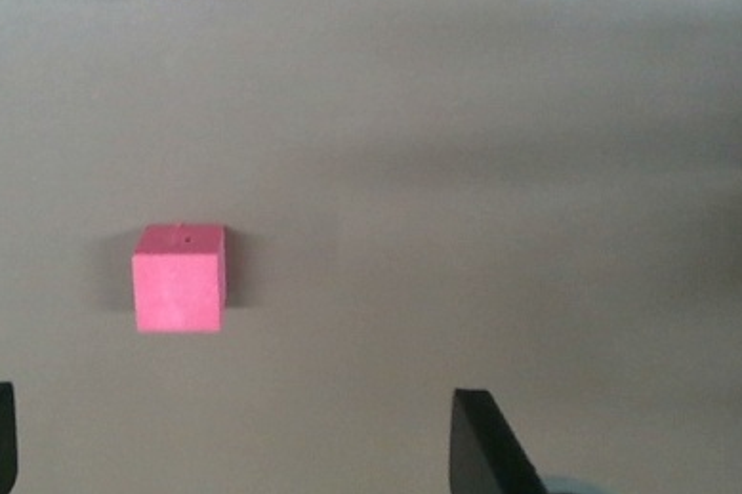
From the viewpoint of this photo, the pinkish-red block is 51.7 cm away.
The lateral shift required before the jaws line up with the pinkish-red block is 6.0 cm left.
